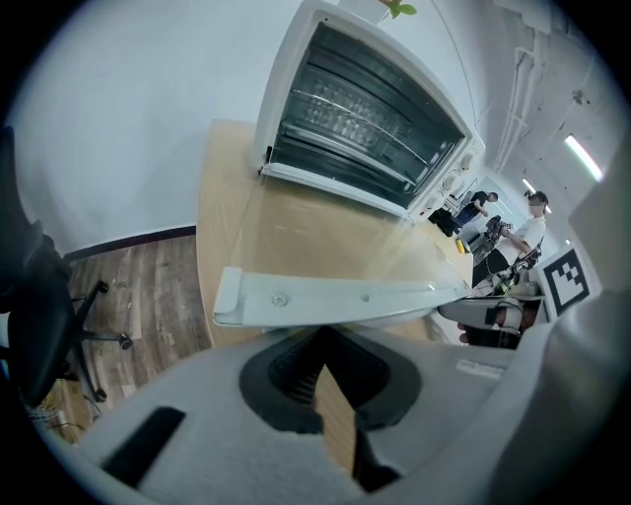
range to pixel (x=332, y=247) ... 8 inches
depth of pixel (x=382, y=258) ... 9 inches
nearest pick (pixel (x=318, y=305), pixel (x=290, y=158)) ... pixel (x=318, y=305)
pixel (x=325, y=324) depth (from camera) ... 4 inches
3D dist pixel (x=382, y=258) to pixel (x=318, y=305) ... 7 inches
3D distance between pixel (x=217, y=252) and pixel (x=290, y=158) ... 9 inches
excess range of pixel (x=321, y=178) relative to pixel (x=217, y=252) ... 4 inches
